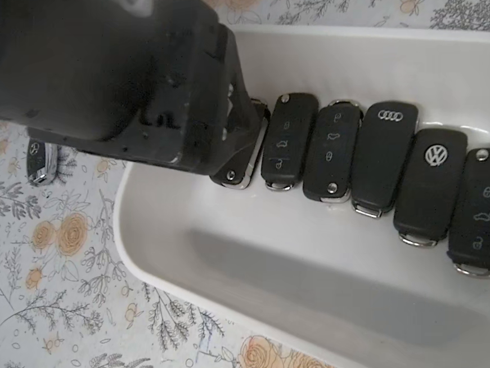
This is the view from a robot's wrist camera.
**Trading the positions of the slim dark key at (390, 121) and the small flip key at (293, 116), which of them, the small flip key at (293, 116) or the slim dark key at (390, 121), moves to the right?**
The small flip key.

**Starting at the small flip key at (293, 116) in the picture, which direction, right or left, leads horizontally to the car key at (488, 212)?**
Right.

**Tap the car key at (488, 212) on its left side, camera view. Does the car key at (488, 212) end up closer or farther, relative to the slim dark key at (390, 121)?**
Farther.

